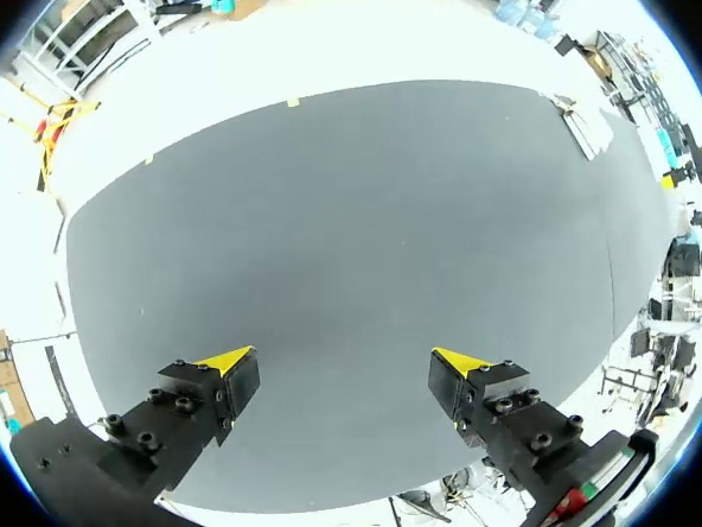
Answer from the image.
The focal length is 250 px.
| the point at (141, 287) depth value | 29.4 centimeters |
| est. distance the point at (141, 287) to the point at (164, 229) | 10.2 centimeters |
| distance between the point at (298, 289) and the point at (438, 329) | 19.3 centimeters |
| the point at (221, 253) distance from the point at (306, 132) | 21.0 centimeters |
| the point at (306, 132) z distance from camera | 32.7 centimeters |
| the point at (438, 329) depth value | 31.7 centimeters |
